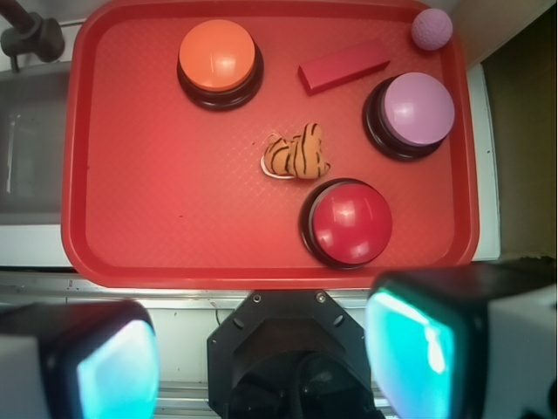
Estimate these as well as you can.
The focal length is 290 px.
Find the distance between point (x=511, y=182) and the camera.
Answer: About 11.2 in
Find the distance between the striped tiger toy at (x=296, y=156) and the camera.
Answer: About 9.9 in
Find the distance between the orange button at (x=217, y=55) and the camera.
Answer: About 10.2 in
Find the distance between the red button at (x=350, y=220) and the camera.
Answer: About 9.8 in
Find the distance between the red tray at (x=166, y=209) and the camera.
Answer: About 11.1 in
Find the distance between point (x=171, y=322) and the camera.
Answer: About 10.9 in
